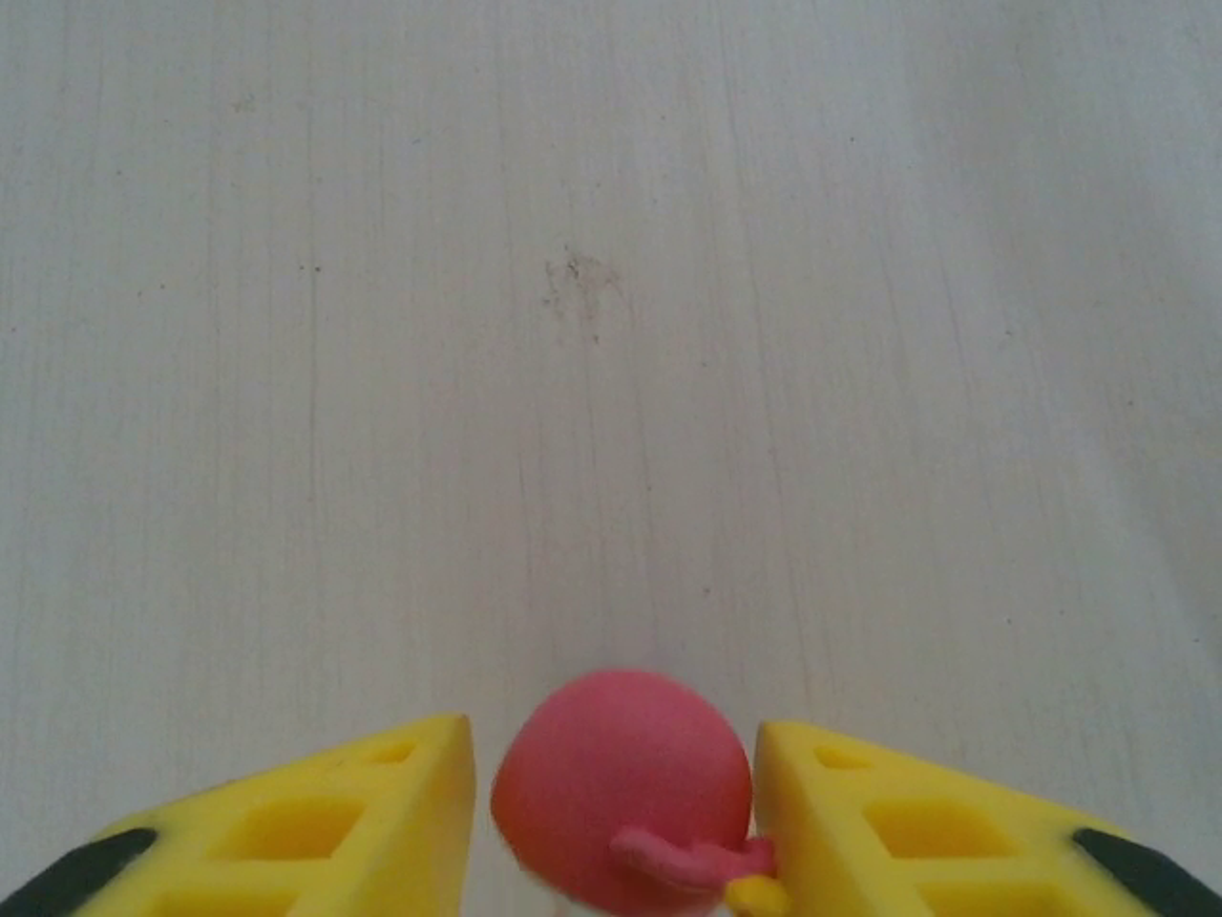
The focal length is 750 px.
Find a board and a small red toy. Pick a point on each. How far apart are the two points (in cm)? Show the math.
Board: at (611, 287), depth ~ 13.1 cm
Small red toy: at (621, 774), depth ~ 7.6 cm
Gap across the image ~ 6.2 cm
Depth gap = 13.1 - 7.6 = 5.5 cm
Distance = sqrt(gap across the image**2 + depth gap**2) = sqrt(6.2**2 + 5.5**2) = 8.3 cm
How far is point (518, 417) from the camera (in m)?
0.129
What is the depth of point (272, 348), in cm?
13.6
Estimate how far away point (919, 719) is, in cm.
11.3
